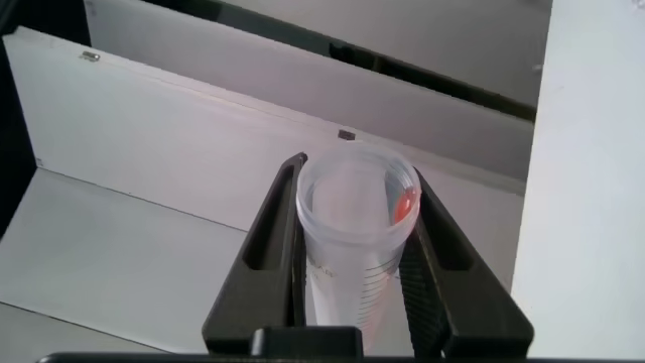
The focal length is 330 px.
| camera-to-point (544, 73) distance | 14.6 in. |
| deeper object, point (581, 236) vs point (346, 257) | Point (581, 236). |
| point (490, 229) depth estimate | 34.5 in. |
